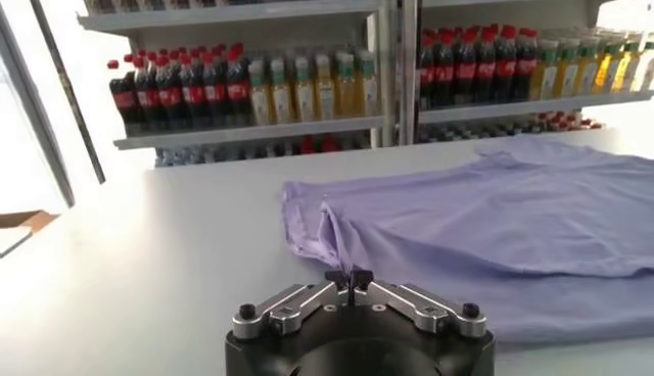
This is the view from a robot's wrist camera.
<question>Looking at this photo, what's the depth of the surface at [254, 286]?
[A] 17.7 cm
[B] 9.8 cm
[C] 5.5 cm
[D] 31.9 cm</question>
<answer>D</answer>
<question>Now determine: the surface at [380, 78] or the surface at [336, 32], which is farther from the camera?
[A] the surface at [380, 78]
[B] the surface at [336, 32]</question>
<answer>B</answer>
<question>Farther one, the surface at [260, 249] or the surface at [429, 19]?
[A] the surface at [429, 19]
[B] the surface at [260, 249]</question>
<answer>A</answer>
<question>Say the depth of the surface at [353, 145].
[A] 34.5 cm
[B] 67.9 cm
[C] 133.7 cm</question>
<answer>C</answer>
<question>How far does the surface at [588, 105] lie from the point of view of this shot?
[A] 25.2 cm
[B] 119.0 cm
[C] 71.0 cm
[D] 42.3 cm</question>
<answer>B</answer>
